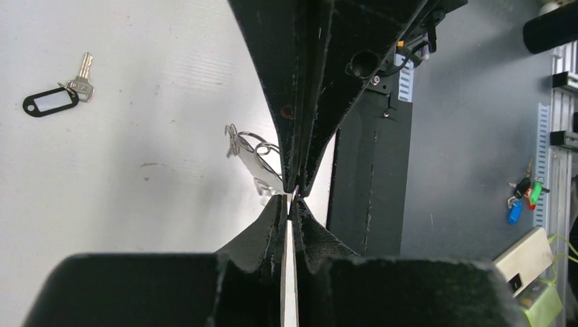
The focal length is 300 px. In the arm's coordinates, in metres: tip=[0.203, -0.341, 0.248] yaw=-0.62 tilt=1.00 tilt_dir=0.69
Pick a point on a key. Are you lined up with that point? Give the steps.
Key: at (79, 84)
Going straight down, the gripper lands at: (224, 193)
Error right in the image ≈ -0.154 m
Error up in the image ≈ 0.115 m
Image right, in the arm's axes = (cos(yaw), sin(yaw)) = (cos(-0.62), sin(-0.62)) = (0.814, -0.581)
Image up, in the arm's axes = (-sin(yaw), cos(yaw)) = (0.581, 0.814)
Move = error right × image right + error up × image up = -0.154 × (0.814, -0.581) + 0.115 × (0.581, 0.814) = (-0.059, 0.183) m
Target = tip + move = (0.203, -0.341) + (-0.059, 0.183) = (0.144, -0.158) m
Length of the move = √((-0.059)² + 0.183²) = 0.192 m
Lined up (within 0.02 m)? 0.192 ≥ 0.02, so no
